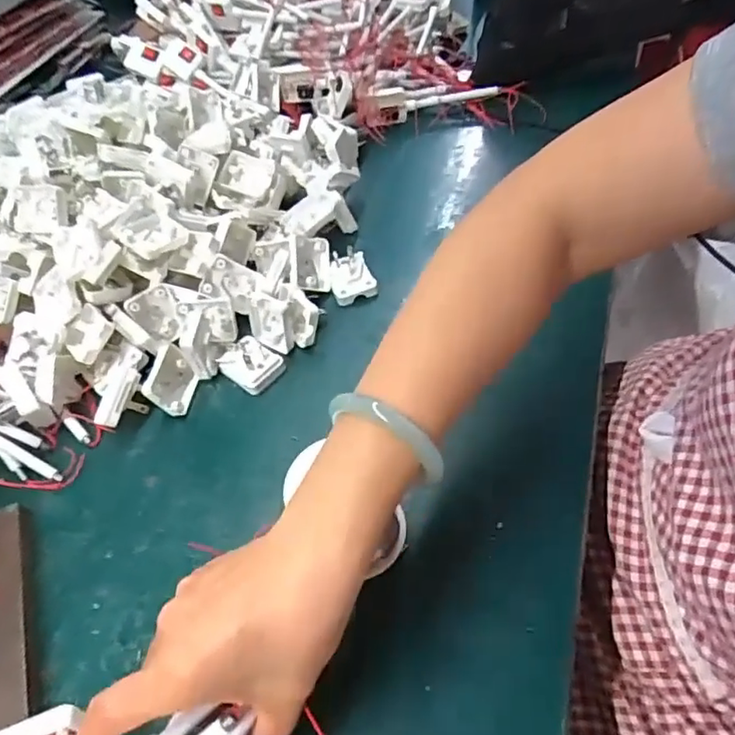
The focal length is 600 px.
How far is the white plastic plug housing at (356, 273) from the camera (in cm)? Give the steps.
Opposite edges: (334, 252), (352, 304)
Real size ≈ 4.9 cm
Apparent size = √((352 − 334)² + (304 − 252)²) = 55 px
Distance from the camera = focal length × real size / apparent size = 600 × 4.9 / 55 = 53.5 cm
